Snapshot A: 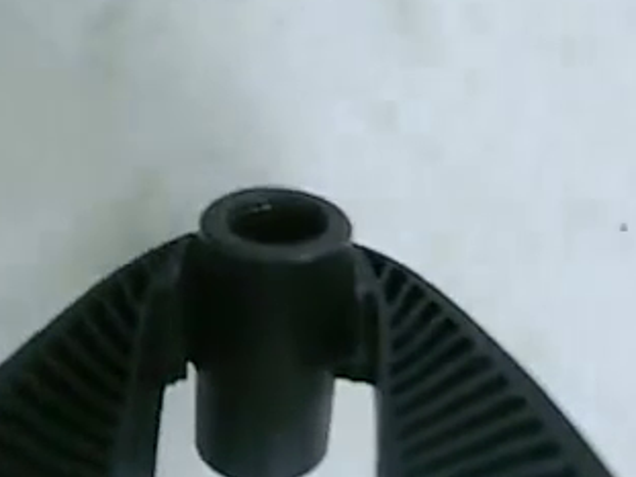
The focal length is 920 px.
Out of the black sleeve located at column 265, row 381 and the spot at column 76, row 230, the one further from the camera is the spot at column 76, row 230.
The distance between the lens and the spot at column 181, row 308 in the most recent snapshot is 0.126 m.
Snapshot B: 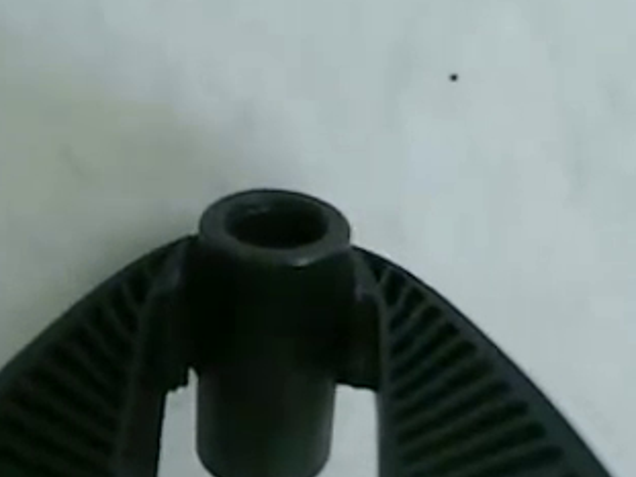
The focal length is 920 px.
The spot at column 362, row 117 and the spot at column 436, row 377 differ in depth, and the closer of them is the spot at column 436, row 377.
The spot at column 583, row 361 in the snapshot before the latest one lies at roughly 0.168 m from the camera.
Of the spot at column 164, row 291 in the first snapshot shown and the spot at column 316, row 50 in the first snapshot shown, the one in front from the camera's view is the spot at column 164, row 291 in the first snapshot shown.
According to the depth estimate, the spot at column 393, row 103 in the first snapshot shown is 0.152 m from the camera.
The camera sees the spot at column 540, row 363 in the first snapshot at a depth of 0.168 m.
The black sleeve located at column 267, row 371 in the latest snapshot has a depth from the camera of 0.120 m.
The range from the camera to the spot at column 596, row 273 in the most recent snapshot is 0.154 m.
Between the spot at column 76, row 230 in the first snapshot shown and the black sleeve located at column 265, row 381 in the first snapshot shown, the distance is 0.046 m.
